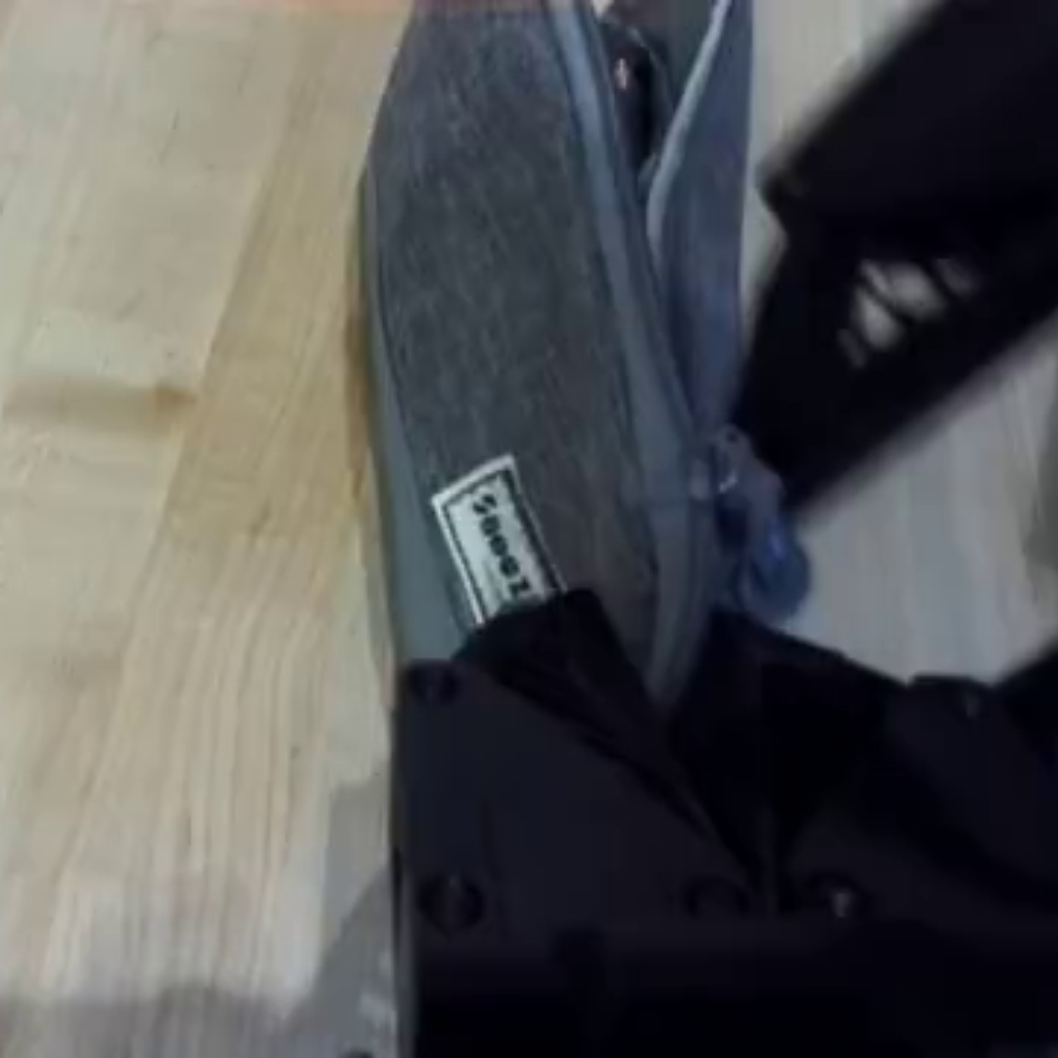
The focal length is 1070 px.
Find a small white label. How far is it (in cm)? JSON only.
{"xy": [492, 542], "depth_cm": 21.7}
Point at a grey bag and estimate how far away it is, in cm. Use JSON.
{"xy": [551, 210], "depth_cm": 20.9}
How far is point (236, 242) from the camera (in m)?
0.304
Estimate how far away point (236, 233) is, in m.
0.306
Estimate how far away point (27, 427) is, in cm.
26.8
